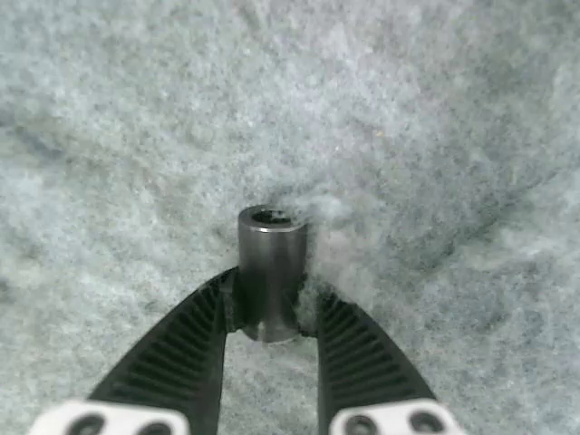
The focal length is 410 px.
From the lens, the dark sleeve located at [272, 257] is about 10.8 cm away.
From the lens, the point at [272, 209] is about 11.8 cm away.
The point at [196, 33] has a depth from the camera of 11.0 cm.
Seen from the camera, the point at [104, 307] lies at a depth of 12.2 cm.
Straight-line distance, the point at [196, 33] to the point at [162, 284]: 7.2 cm.
Straight-line distance, the point at [347, 28] to the dark sleeve located at [272, 257]: 6.6 cm.
The point at [488, 289] is at a depth of 13.2 cm.
Measured from the camera, the point at [293, 310] is 11.6 cm away.
